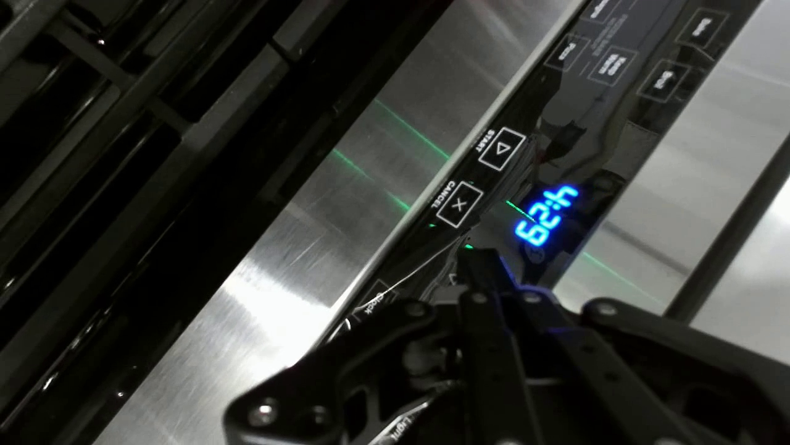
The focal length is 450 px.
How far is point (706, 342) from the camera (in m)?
0.106
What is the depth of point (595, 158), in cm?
17.8
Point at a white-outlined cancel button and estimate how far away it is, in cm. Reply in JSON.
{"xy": [460, 204], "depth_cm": 19.1}
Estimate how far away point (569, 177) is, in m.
0.179
